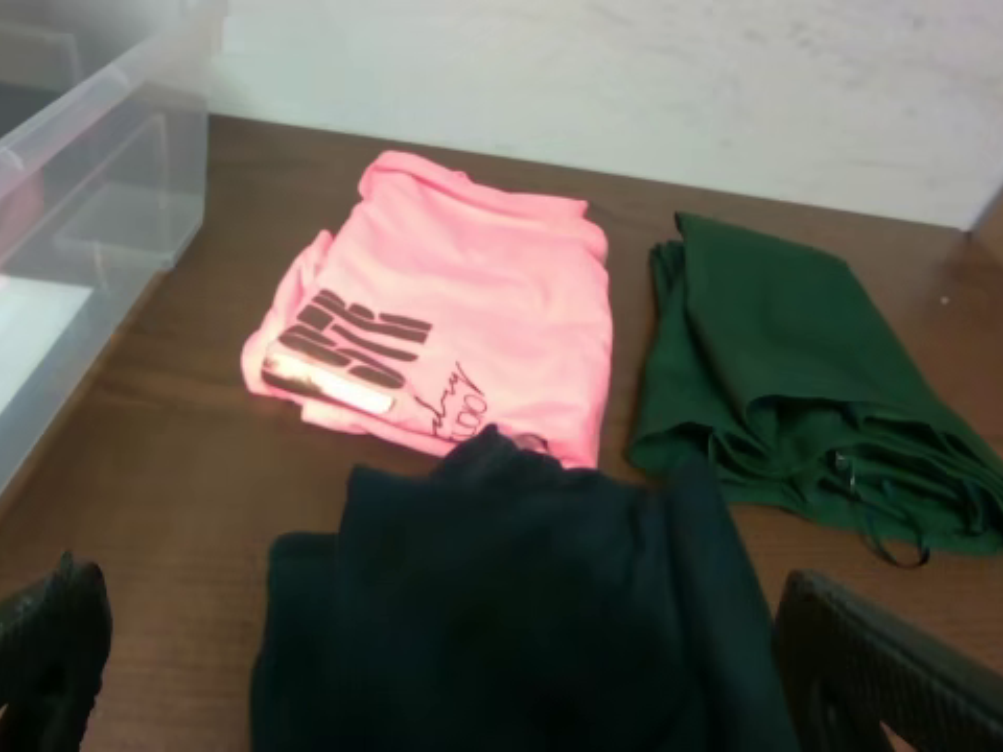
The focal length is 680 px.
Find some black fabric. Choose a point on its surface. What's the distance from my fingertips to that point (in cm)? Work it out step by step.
Where the fingertips would meet: at (437, 622), depth: about 9.5 cm
Black fabric: at (521, 613), depth: about 24.2 cm
Ahead = object depth - fingertip depth = 24.2 - 9.5 = 14.7 cm
Right of the fingertips: about 3.0 cm
Down from the fingertips: about 5.1 cm
Distance = sqrt(ahead^2 + right^2 + down^2) = sqrt(14.7^2 + 3.0^2 + 5.1^2) = 15.8 cm
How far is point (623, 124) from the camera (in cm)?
58.3
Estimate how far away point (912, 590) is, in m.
0.30
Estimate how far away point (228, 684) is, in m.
0.23
